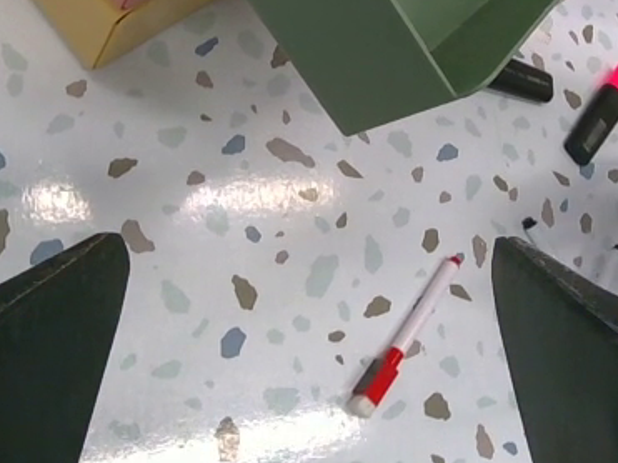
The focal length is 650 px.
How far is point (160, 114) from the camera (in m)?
0.34
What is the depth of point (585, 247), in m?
0.47
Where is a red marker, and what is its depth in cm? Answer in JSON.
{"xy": [383, 372], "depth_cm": 35.3}
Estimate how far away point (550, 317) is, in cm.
10.7
